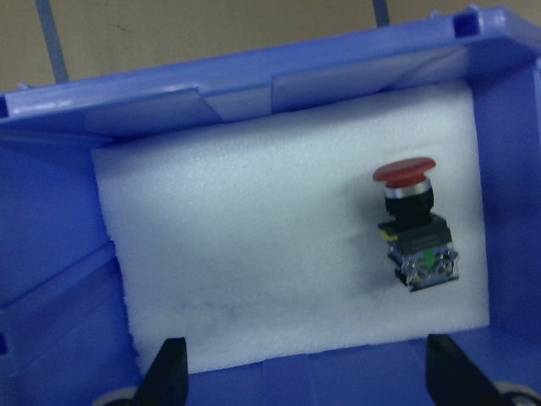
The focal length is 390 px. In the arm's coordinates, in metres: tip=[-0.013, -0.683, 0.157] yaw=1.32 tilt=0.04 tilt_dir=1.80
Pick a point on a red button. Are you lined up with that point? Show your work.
Red button: pixel (401, 173)
Where the gripper would land: (285, 270)
Error right in the image ≈ 0.069 m
Error up in the image ≈ 0.066 m
Image right, in the arm's axes = (cos(yaw), sin(yaw)) = (cos(1.32), sin(1.32)) = (0.248, 0.969)
Image up, in the arm's axes = (-sin(yaw), cos(yaw)) = (-0.969, 0.248)
Move = error right × image right + error up × image up = 0.069 × (0.248, 0.969) + 0.066 × (-0.969, 0.248) = (-0.047, 0.083) m
Goal = tip + move = (-0.013, -0.683) + (-0.047, 0.083) = (-0.060, -0.600) m
Length of the move = √((-0.047)² + 0.083²) = 0.095 m
Lined up (within 0.02 m)? 0.095 ≥ 0.02, so no
